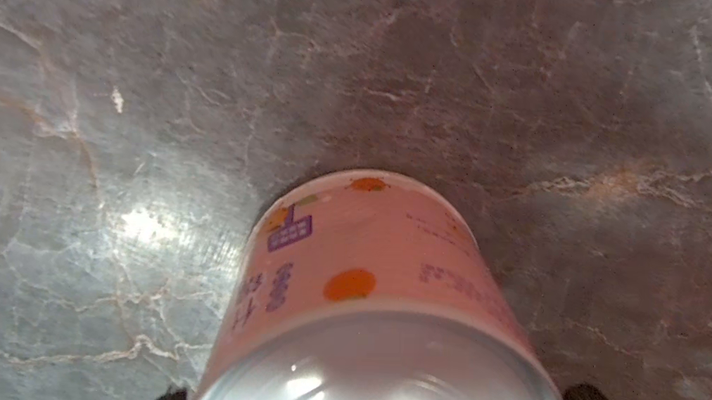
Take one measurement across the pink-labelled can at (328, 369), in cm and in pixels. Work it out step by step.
Actual span: about 5.6 cm
Edges: (206, 369), (544, 369)
Span in pixels = 544 - 206 = 338 px
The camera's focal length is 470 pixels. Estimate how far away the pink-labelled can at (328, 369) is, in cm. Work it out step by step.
Depth = focal length * actual span / span in pixels = 470 * 5.6 / 338 = 7.8 cm
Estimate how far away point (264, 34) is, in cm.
12.5
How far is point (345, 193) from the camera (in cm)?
12.3
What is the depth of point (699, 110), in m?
0.14
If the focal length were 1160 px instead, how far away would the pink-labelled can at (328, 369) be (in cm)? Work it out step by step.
Depth = focal length * actual span / span in pixels = 1160 * 5.6 / 338 = 19.2 cm
